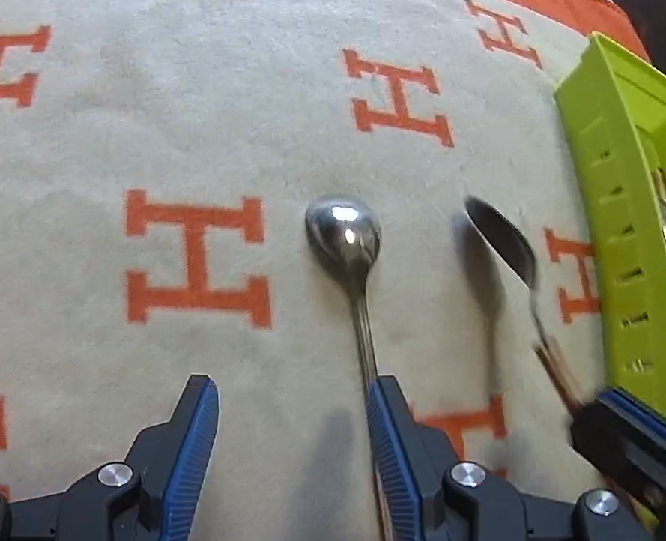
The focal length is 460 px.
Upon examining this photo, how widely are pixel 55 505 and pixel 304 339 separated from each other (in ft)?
0.31

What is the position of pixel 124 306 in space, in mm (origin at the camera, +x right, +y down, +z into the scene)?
(-64, 11, 131)

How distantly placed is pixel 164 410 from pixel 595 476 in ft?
0.61

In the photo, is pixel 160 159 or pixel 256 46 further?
pixel 256 46

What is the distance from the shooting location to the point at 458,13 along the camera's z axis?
22.5 cm

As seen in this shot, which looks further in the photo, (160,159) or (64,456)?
(160,159)

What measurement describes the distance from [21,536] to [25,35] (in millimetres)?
184

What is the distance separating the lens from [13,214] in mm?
126

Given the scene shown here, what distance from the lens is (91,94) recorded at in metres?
0.14

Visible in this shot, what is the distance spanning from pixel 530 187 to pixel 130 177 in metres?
0.17

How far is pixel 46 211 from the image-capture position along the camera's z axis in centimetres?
13.0

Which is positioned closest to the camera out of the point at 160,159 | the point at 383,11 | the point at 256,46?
the point at 160,159

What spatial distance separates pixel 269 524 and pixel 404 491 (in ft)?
0.23

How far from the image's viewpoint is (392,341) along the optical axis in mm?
157

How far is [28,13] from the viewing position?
144 mm

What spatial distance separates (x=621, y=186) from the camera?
185 millimetres

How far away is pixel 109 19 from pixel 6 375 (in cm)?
14.6

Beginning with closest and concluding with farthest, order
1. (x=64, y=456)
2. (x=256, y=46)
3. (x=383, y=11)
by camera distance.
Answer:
(x=64, y=456)
(x=256, y=46)
(x=383, y=11)

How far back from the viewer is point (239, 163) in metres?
0.16

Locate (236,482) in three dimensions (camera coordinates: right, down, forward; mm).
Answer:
(-28, 65, 128)

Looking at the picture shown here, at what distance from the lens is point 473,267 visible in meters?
0.18

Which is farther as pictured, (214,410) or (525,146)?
(525,146)

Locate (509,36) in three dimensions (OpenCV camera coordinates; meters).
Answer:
(0.108, -0.138, 0.235)
